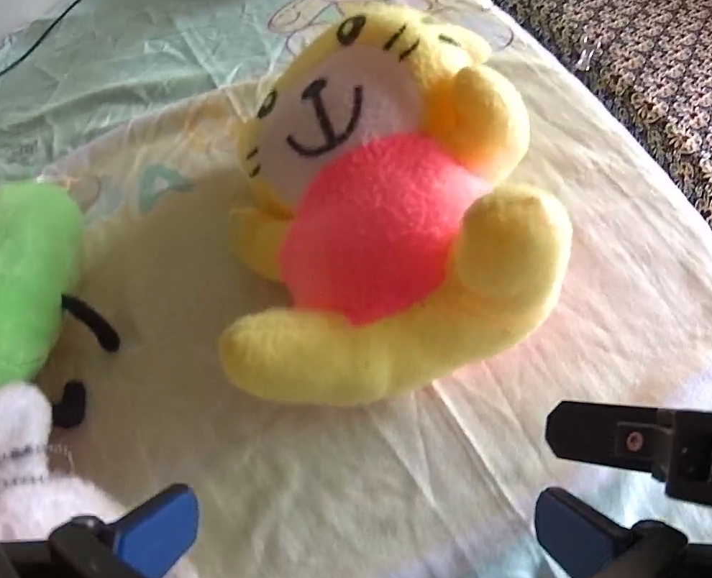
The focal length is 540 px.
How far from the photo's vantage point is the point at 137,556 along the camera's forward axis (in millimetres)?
95

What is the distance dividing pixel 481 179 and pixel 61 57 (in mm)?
415

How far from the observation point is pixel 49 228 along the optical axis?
0.223 meters

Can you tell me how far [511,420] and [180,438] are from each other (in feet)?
0.466

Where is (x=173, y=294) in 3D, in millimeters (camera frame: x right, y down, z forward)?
(-91, 1, 256)

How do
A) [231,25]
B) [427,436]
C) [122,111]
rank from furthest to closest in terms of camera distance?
[231,25], [122,111], [427,436]

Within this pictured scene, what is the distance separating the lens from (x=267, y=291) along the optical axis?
25.1 centimetres

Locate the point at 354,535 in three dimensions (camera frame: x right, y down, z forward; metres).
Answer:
(-0.001, 0.095, 0.192)

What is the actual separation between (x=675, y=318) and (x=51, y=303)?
29.2 centimetres

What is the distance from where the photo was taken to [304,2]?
0.378m

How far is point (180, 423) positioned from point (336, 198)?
0.119 meters

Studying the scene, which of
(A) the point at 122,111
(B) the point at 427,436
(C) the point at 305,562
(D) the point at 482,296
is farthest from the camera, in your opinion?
(A) the point at 122,111

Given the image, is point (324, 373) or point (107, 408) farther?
point (107, 408)

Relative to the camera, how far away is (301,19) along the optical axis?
0.365 m

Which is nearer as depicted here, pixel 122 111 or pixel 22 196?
pixel 22 196

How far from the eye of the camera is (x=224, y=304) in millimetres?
250

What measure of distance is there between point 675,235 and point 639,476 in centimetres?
13.2

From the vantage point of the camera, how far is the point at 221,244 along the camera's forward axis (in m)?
0.268

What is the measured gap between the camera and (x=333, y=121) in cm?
19.9

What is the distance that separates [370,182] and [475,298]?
5.6cm

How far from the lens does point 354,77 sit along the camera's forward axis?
201 mm

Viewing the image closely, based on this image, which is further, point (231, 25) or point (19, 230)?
point (231, 25)

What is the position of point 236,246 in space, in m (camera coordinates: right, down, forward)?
(-0.054, -0.020, 0.240)
